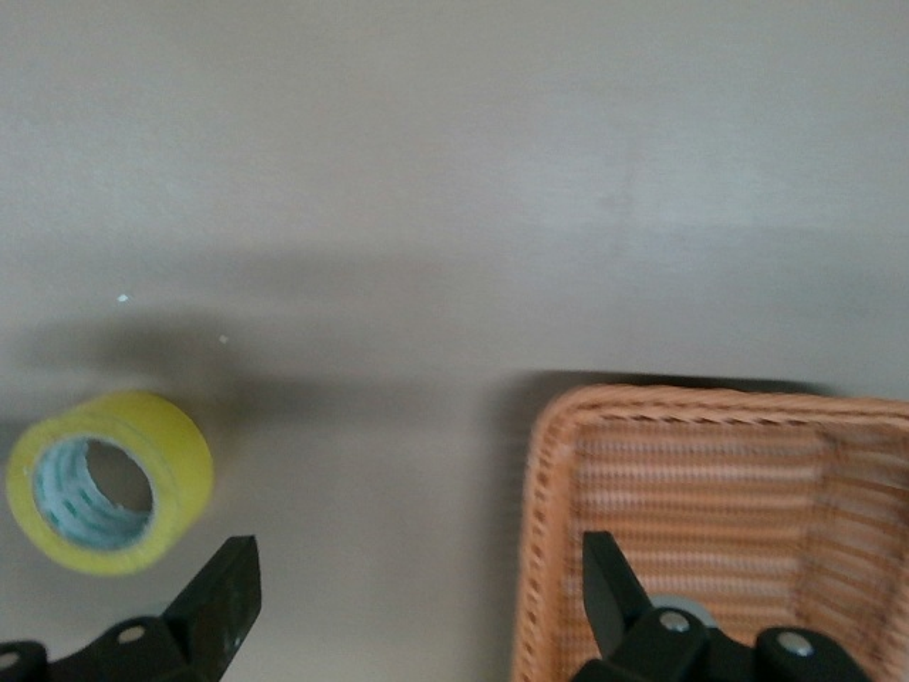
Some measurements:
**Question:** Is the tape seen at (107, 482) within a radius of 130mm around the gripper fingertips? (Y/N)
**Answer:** N

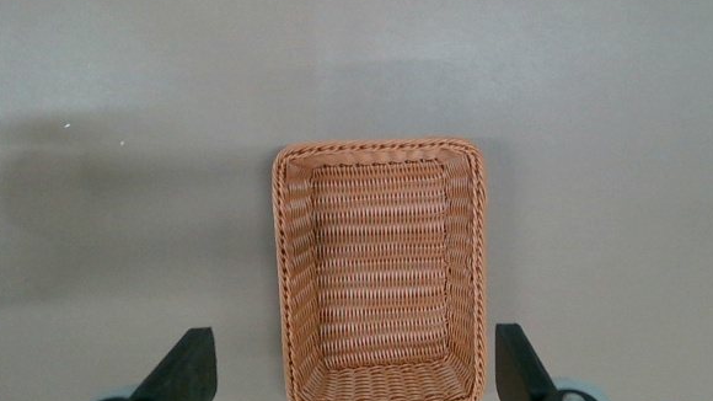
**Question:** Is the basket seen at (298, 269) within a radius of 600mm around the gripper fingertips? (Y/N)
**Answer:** Y

